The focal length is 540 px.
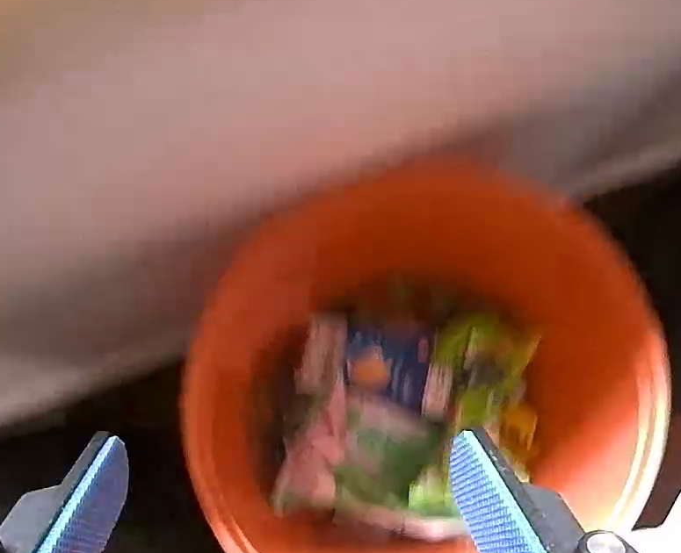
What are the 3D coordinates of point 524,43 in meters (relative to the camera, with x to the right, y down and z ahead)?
(0.071, -0.088, 0.184)

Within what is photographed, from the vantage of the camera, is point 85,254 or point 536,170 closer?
point 85,254

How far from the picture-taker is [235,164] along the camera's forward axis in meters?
0.19

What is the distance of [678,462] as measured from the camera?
0.29 metres

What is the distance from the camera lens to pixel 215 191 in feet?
0.66

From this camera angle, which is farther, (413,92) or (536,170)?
(536,170)

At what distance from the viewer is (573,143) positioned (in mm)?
309

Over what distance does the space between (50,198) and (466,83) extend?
0.16 meters

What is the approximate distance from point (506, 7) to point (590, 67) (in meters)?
0.09

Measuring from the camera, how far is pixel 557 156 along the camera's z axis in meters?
0.32

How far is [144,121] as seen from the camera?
0.14m

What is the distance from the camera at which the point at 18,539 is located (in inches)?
2.53

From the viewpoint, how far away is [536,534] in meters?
0.08

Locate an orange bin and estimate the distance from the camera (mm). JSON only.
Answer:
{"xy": [588, 295], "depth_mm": 282}

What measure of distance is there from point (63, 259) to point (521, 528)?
0.19 m

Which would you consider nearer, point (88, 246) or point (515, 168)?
point (88, 246)

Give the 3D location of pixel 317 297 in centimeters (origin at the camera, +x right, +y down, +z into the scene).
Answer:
(-1.3, 1.2, 31.3)

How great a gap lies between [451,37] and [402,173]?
10.5 centimetres
